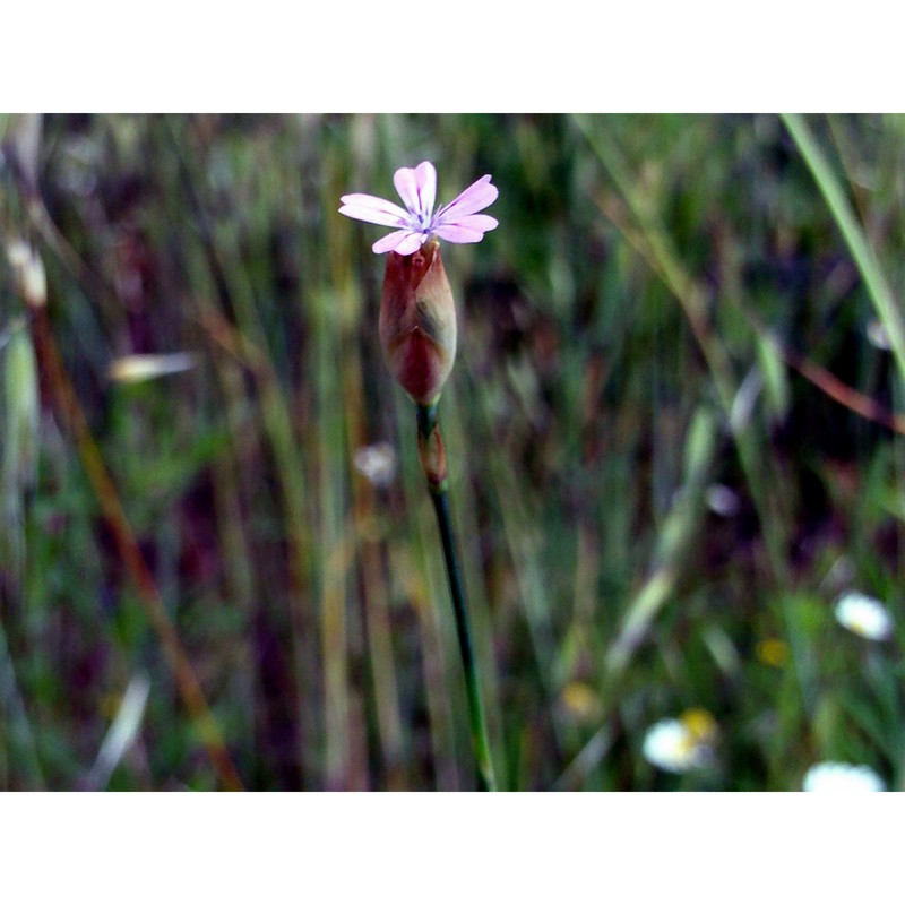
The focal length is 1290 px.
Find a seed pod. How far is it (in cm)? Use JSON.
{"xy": [419, 321], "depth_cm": 10.6}
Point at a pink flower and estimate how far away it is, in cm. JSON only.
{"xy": [423, 212], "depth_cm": 11.4}
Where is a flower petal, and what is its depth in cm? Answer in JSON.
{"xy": [373, 209], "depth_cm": 11.4}
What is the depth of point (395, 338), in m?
0.11
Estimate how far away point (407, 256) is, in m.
0.10
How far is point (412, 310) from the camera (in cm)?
10.6
